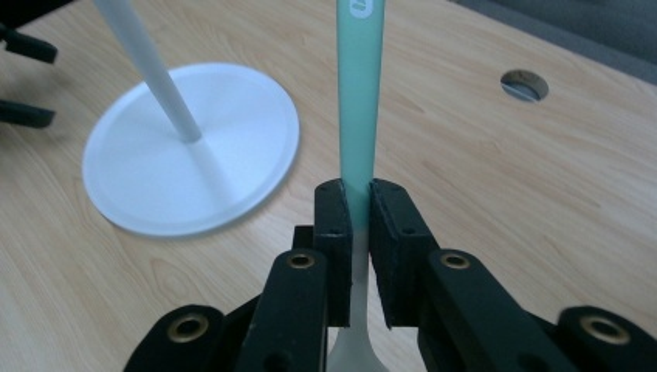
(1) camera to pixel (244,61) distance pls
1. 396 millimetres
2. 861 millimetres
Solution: 1
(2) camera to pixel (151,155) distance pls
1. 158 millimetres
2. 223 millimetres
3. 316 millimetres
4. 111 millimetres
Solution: 3
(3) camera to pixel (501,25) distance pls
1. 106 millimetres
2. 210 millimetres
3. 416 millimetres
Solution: 3
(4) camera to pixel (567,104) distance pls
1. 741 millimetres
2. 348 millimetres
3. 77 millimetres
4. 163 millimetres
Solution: 2
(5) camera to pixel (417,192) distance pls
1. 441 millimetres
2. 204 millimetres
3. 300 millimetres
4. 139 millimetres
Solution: 3
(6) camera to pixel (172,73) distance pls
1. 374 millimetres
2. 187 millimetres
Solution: 1
